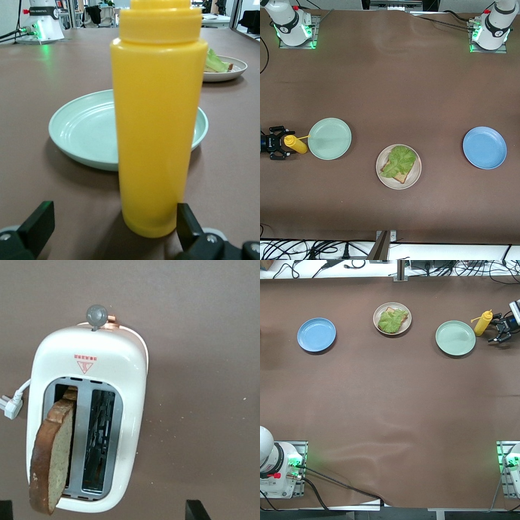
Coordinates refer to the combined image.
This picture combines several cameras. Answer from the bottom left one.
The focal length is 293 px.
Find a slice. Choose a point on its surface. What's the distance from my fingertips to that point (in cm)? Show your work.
Where the fingertips would meet: pixel (100, 506), depth ≈ 16.4 cm
Slice: pixel (54, 456), depth ≈ 27.8 cm
Ahead = object depth − fingertip depth = 27.8 − 16.4 = 11.4 cm
Right of the fingertips ≈ -5.1 cm
Down from the fingertips ≈ -0.5 cm
Total distance = √(ahead² + right² + down²) = √(11.4² + (-5.1)² + (-0.5)²) = 12.5 cm
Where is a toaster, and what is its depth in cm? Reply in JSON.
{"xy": [89, 416], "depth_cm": 33.1}
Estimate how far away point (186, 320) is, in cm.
44.7
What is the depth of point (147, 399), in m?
0.48
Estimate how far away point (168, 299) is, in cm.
44.0
